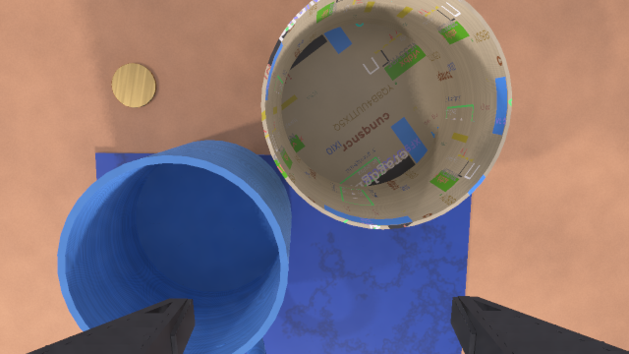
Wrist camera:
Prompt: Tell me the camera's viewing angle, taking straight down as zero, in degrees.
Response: 9 deg

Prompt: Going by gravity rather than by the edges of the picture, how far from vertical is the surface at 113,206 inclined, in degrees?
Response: 0 deg

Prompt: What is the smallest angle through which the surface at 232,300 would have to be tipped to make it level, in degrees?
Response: 90 deg

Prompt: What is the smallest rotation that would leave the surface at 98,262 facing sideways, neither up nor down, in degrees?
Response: 0 deg

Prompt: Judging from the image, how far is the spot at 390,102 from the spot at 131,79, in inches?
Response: 6 inches

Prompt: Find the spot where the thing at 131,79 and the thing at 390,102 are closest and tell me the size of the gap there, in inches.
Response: 3 inches

